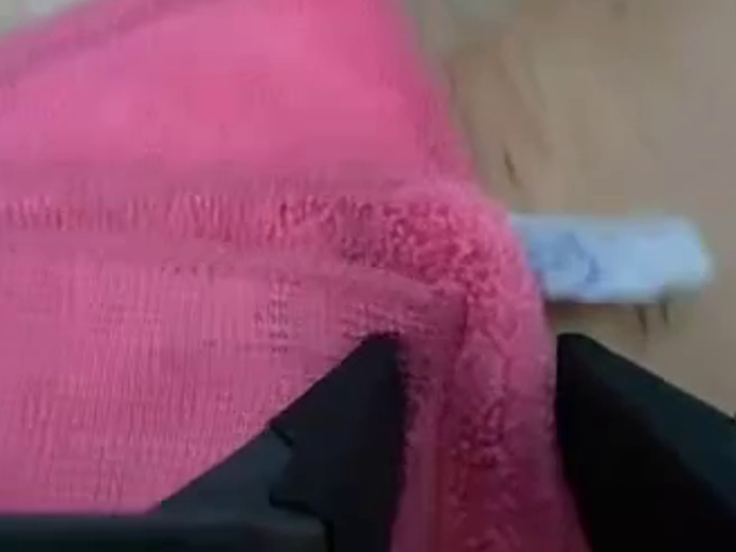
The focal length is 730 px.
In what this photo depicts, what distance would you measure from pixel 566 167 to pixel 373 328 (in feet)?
0.143

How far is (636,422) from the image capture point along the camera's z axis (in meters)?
0.076

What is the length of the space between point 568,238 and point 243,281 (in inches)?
2.07

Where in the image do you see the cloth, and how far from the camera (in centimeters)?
(34, 288), 12.1 centimeters

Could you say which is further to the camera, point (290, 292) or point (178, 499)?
point (290, 292)

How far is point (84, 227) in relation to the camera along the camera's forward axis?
0.124 metres

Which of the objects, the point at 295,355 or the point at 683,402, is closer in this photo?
the point at 683,402

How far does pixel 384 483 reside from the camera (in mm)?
89

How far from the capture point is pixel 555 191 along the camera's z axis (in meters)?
0.120

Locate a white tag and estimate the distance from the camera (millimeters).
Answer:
(604, 256), 114 millimeters

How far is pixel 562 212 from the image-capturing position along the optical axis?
4.69 inches

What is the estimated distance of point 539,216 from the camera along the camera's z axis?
119 millimetres

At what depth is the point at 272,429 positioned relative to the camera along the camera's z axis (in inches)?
2.96

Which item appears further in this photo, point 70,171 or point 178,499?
point 70,171

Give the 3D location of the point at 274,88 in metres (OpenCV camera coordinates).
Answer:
(-0.017, -0.034, 0.132)

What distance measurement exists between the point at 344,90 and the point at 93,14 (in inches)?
2.11

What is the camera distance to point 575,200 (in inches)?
4.70

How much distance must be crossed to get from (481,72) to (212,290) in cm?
6.1

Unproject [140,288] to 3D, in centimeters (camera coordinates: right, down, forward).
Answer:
(-3.6, 0.2, 11.9)
